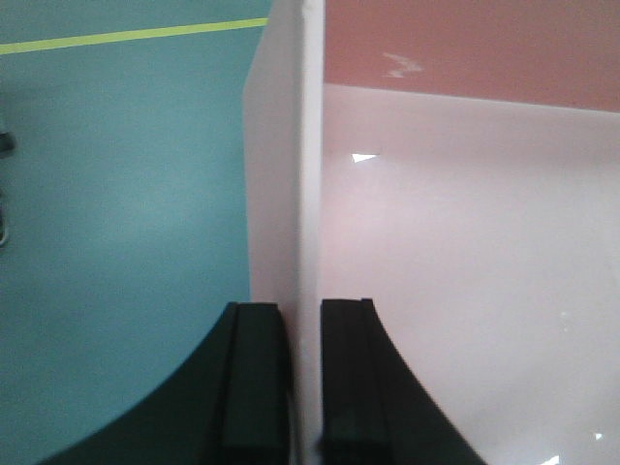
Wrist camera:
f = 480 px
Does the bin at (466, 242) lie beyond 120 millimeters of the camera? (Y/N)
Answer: Y
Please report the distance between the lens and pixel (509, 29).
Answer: About 197 millimeters
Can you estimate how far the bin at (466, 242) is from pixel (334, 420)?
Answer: About 167 millimeters
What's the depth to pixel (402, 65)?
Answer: About 211 millimeters
